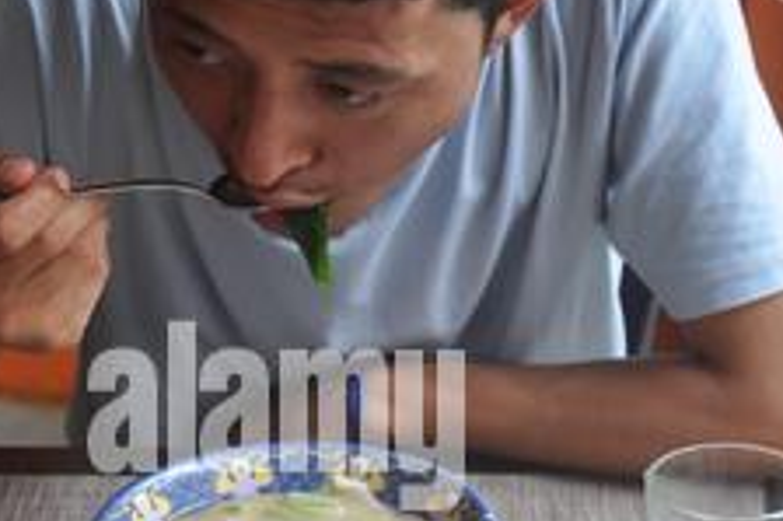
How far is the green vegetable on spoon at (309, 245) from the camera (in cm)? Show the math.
Edges: (303, 208), (319, 286)
Physical span parallel to the image plane ~ 6.2 cm
Span in pixels = sqrt((319 - 303)**2 + (286 - 208)**2) = 80 px
Focal length ~ 2050 px
Distance = focal length * physical span / span in pixels = 2050 * 6.2 / 80 = 158.9 cm
